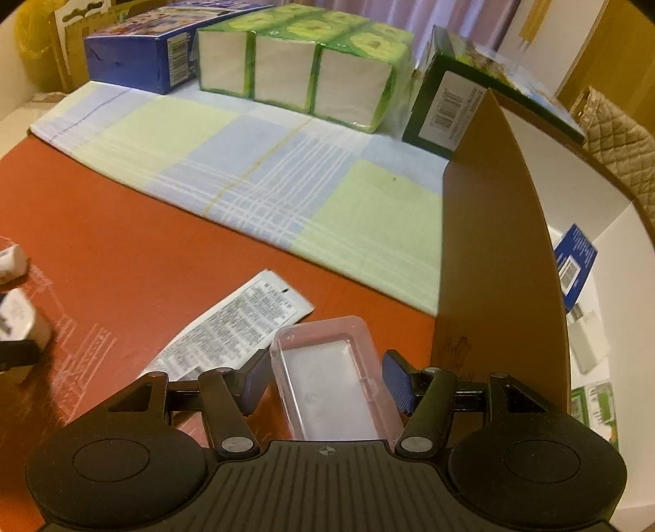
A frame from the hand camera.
<question>Given the spot at column 380, row 476 and the spot at column 483, row 329, return the one closer to the camera.</question>
<answer>the spot at column 380, row 476</answer>
<question>How far away does the spot at column 277, row 437 sit from the point where this was shot?</question>
<answer>161mm</answer>
<question>What's the camera's distance to the spot at column 469, row 210?</question>
<answer>212mm</answer>
<question>If I drew a straight line from the spot at column 380, row 476 to the spot at column 308, row 201, how long would it be?</question>
<answer>231mm</answer>
<question>If you measured from the camera, would the spot at column 308, row 201 or the spot at column 561, row 388 be closer?</question>
<answer>the spot at column 561, row 388</answer>
